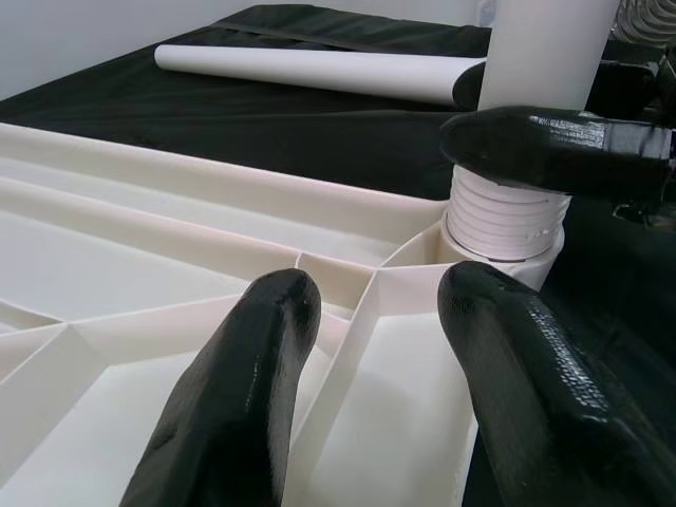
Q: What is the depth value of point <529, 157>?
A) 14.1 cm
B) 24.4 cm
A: A
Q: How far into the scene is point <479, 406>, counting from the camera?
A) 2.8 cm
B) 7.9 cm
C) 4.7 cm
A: B
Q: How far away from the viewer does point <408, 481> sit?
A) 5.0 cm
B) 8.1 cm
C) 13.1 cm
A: C
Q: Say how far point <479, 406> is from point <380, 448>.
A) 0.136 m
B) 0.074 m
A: B
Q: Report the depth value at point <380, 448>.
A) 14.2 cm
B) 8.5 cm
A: A
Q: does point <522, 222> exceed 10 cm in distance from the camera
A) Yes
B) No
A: A
